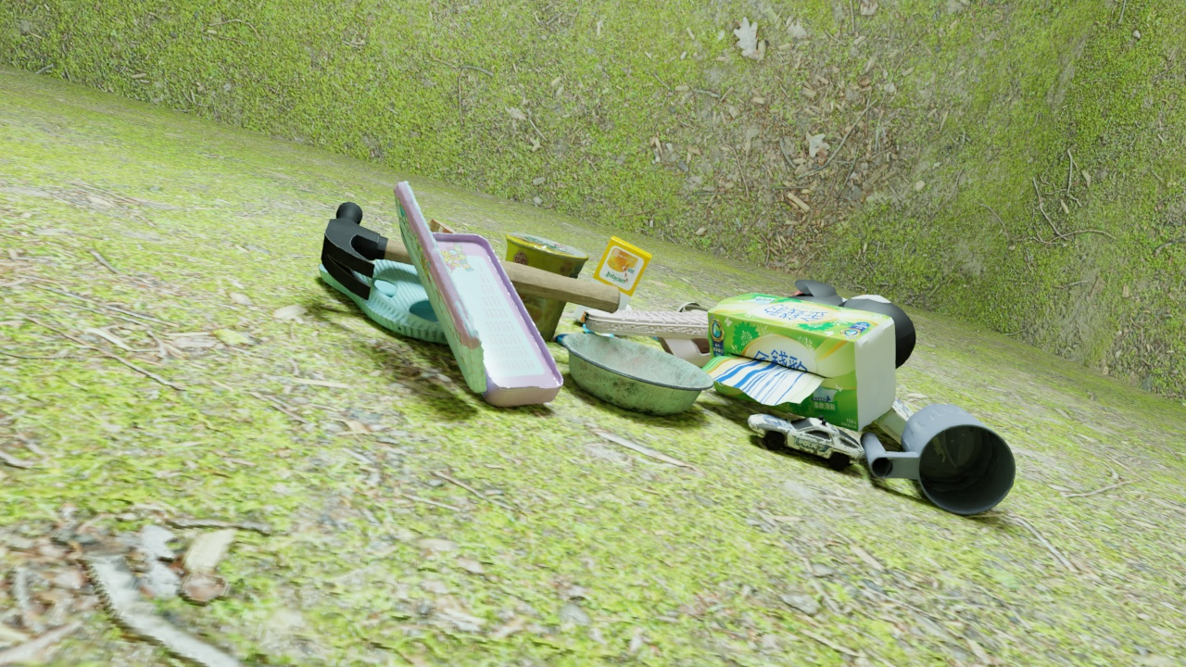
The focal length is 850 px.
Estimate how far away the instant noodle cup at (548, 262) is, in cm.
99.2
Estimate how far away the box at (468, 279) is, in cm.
74.5
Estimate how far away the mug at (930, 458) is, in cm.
81.4
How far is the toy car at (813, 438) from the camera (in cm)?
81.7
